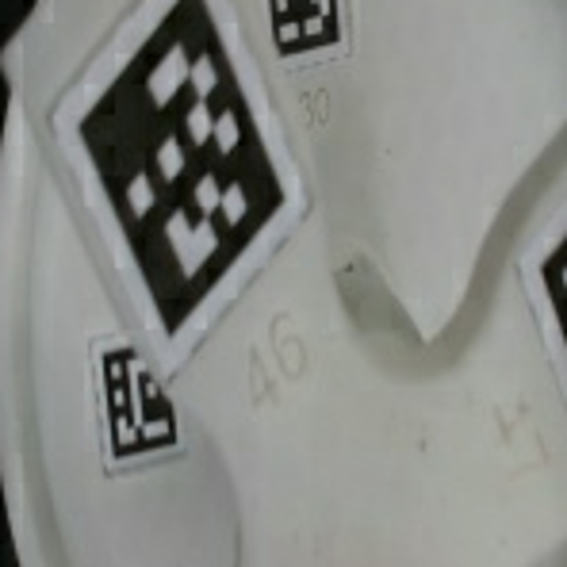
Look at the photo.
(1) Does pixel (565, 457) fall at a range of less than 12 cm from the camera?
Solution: yep
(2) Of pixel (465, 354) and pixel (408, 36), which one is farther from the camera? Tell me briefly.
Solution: Between pixel (465, 354) and pixel (408, 36), the one that lies farther from the camera is pixel (408, 36).
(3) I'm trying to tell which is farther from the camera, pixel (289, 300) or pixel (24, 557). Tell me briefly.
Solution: Between pixel (289, 300) and pixel (24, 557), the greater distance from the camera belongs to pixel (24, 557).
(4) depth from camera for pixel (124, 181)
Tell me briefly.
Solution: The range from the camera to pixel (124, 181) is 8.3 cm.
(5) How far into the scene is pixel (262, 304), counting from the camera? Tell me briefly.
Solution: The camera is separated from pixel (262, 304) by 8.4 cm.
